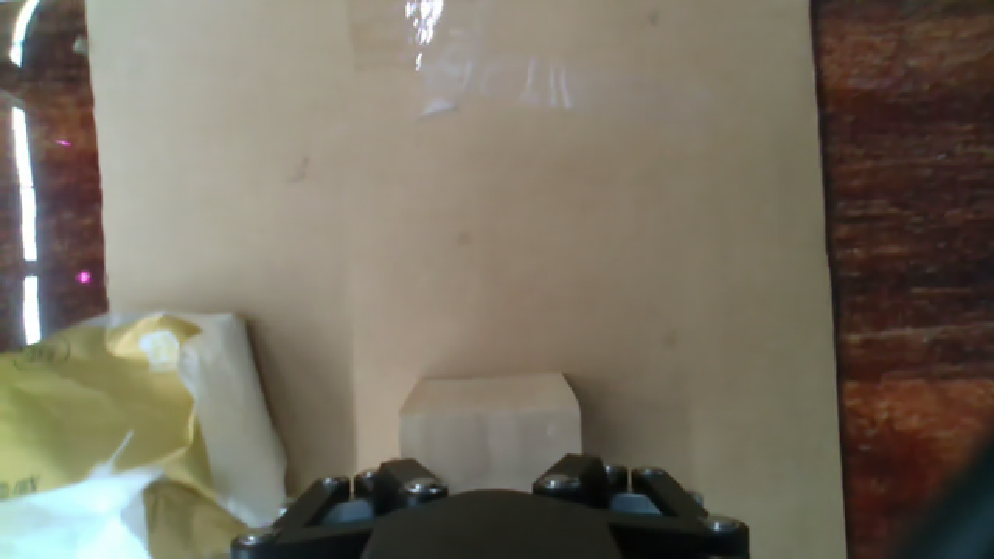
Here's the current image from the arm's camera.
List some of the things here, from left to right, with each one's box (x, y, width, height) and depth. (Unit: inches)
- yellow white plastic bag: [0, 314, 286, 245], 9.3 in
- brown cardboard sheet: [87, 0, 758, 557], 11.2 in

